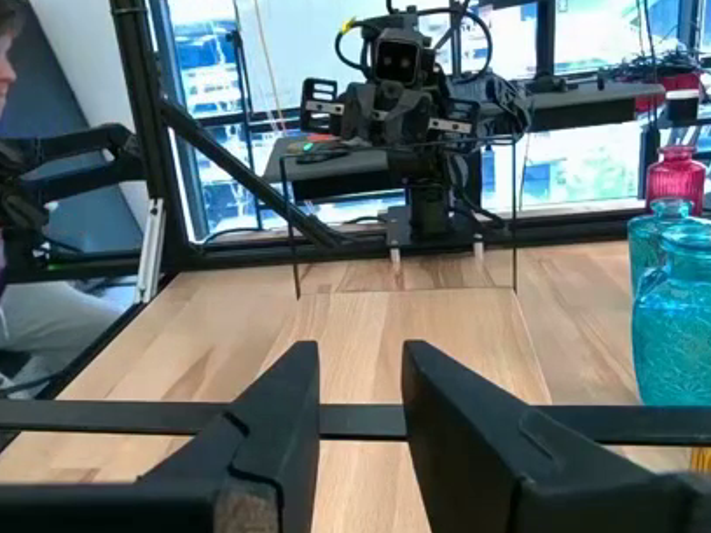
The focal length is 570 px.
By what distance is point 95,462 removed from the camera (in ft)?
1.306

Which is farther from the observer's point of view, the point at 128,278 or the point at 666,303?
the point at 128,278

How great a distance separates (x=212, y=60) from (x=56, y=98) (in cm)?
77.6

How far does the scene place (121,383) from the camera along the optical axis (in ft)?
1.644

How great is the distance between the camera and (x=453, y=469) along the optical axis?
0.081 m

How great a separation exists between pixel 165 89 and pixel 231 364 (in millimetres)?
403

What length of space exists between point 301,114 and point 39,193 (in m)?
0.453

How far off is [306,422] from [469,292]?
45.4 centimetres

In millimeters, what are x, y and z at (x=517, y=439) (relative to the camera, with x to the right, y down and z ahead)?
(19, 20, 67)

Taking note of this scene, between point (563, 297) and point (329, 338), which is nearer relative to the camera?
point (329, 338)

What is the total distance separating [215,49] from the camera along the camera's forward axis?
9.236 ft

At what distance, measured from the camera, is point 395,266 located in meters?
0.726

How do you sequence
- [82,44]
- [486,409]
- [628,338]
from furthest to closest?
1. [82,44]
2. [628,338]
3. [486,409]

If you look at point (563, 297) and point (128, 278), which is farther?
point (128, 278)

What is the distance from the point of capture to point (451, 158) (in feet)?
2.435

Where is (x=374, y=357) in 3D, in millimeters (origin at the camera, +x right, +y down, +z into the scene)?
(13, 67, 422)

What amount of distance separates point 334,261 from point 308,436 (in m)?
0.694

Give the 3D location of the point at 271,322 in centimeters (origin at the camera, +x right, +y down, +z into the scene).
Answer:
(-9.1, 6.0, 60.2)

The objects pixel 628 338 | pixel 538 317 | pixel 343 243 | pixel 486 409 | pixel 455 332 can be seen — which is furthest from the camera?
pixel 343 243

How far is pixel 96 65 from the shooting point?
2.546 meters

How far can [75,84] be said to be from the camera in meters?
2.581

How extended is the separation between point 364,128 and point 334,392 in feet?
0.949

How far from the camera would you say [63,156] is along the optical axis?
2.575ft
